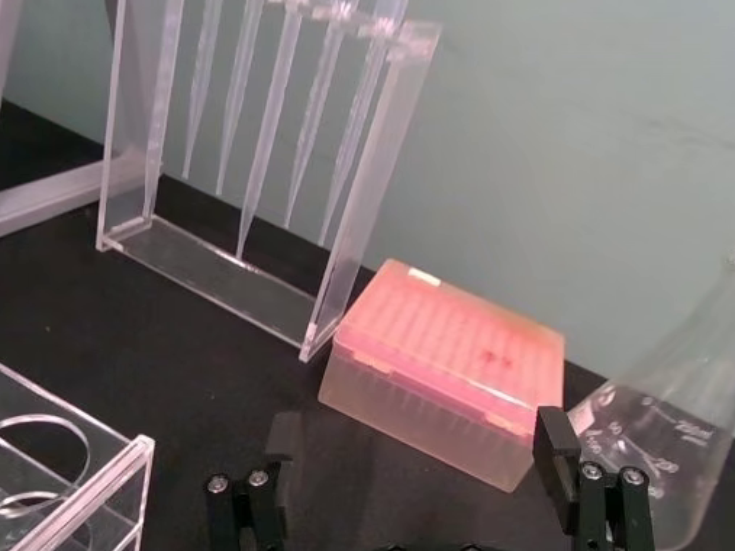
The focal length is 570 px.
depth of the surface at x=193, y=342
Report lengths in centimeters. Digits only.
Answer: 32.9
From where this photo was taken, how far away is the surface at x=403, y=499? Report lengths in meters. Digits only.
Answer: 0.283
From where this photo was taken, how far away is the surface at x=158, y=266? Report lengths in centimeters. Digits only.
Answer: 36.8
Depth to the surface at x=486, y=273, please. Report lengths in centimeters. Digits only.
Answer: 73.9
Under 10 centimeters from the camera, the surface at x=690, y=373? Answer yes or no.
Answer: no
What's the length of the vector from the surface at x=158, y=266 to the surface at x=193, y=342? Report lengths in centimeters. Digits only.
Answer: 6.9
